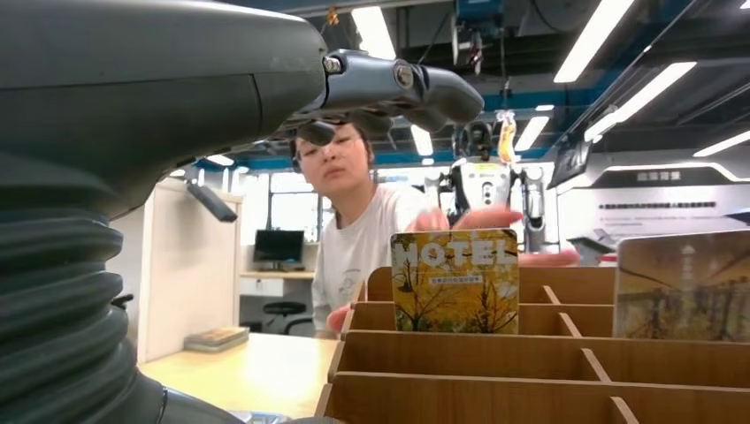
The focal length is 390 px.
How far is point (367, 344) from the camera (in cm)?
15.6
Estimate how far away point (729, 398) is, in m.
0.116
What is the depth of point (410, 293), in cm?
16.2
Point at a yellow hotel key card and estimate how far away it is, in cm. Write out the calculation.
Position in the image: (455, 281)
Edge pixels: (391, 283), (519, 279)
Span in pixels = sqrt((519 - 391)**2 + (283 - 279)**2) = 128 px
Real span ~ 5.2 cm
Distance = focal length * real span / span in pixels = 390 * 5.2 / 128 = 15.8 cm
